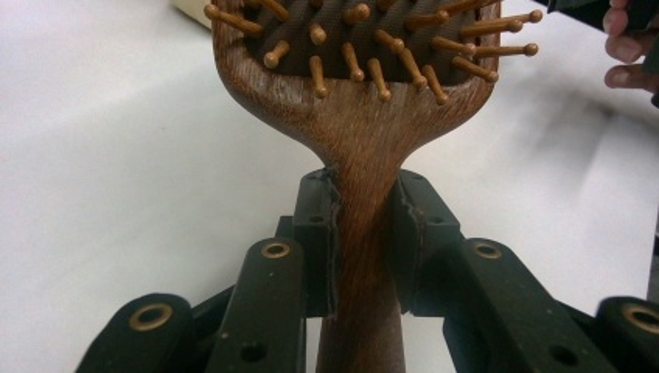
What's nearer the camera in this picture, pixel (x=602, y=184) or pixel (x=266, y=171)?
Pixel (x=266, y=171)
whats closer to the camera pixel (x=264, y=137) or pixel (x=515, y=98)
Pixel (x=264, y=137)
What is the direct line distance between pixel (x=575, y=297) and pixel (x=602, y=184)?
10.8 centimeters
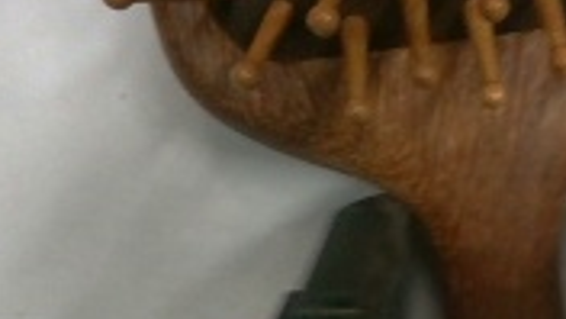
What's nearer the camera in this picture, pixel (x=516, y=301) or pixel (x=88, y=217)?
Pixel (x=516, y=301)
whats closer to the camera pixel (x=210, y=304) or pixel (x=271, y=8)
Pixel (x=271, y=8)
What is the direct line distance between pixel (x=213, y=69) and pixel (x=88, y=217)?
4.8 centimeters
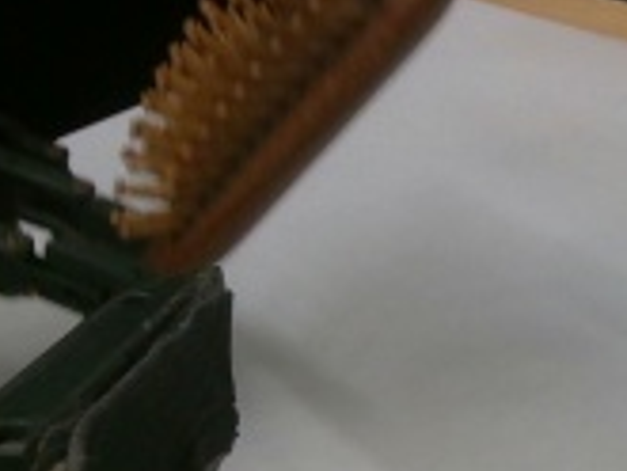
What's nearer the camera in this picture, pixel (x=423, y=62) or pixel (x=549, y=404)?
Pixel (x=549, y=404)
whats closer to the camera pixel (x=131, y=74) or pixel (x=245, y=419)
Pixel (x=245, y=419)
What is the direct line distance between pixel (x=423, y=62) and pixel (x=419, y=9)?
38.0 centimeters
